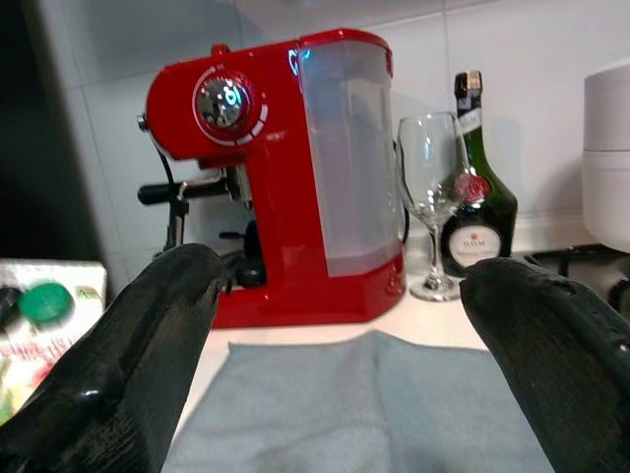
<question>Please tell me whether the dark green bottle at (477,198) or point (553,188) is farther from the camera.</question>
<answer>Point (553,188).</answer>
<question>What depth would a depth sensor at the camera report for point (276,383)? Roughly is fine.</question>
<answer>~311 millimeters.</answer>
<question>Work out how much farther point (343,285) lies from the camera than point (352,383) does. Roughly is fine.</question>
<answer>~107 millimeters.</answer>
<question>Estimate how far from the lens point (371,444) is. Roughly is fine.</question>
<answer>~233 millimeters.</answer>
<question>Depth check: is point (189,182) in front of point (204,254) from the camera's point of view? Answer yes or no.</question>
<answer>No.</answer>
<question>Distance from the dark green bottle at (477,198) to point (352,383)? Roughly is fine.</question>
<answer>~271 millimeters.</answer>
